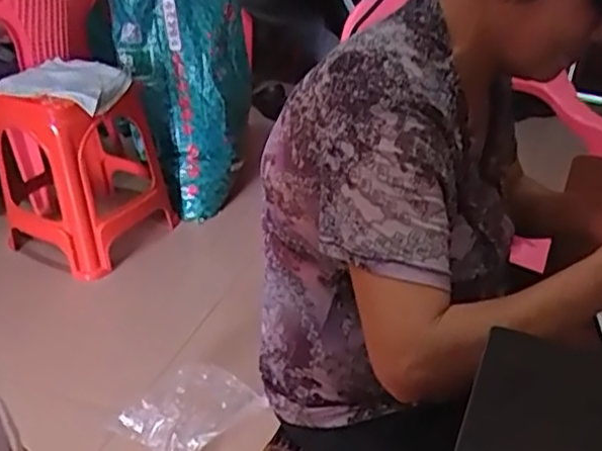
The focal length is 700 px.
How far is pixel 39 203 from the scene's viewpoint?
1.811 metres

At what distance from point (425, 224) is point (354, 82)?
0.492 feet

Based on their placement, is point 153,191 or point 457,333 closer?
point 457,333

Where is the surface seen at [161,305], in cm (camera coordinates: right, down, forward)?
(-35.3, 20.4, 179.4)

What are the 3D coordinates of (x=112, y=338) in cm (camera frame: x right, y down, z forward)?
(-47.1, 28.3, 178.1)

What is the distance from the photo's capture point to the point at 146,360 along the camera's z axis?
1.752 m

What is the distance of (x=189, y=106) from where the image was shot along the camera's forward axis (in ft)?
5.611

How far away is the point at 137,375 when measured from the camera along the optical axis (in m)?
1.738

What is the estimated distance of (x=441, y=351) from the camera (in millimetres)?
580

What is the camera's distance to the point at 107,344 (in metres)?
1.771

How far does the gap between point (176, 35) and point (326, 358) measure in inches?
44.45

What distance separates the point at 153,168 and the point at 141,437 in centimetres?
76.3

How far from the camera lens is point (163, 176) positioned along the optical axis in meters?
1.781

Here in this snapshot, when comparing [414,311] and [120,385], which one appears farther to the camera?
[120,385]

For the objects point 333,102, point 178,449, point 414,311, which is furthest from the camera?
point 178,449

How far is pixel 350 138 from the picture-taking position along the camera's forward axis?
641 mm

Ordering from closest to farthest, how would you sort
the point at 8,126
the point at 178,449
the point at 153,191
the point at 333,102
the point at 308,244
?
the point at 333,102 → the point at 308,244 → the point at 178,449 → the point at 8,126 → the point at 153,191

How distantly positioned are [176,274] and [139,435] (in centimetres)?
66.0

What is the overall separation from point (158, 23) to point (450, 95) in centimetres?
117.0

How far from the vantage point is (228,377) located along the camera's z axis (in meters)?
1.315

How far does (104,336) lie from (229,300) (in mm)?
322

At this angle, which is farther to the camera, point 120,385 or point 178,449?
point 120,385

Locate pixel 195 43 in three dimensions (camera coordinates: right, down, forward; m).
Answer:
(-0.250, -0.432, 1.680)
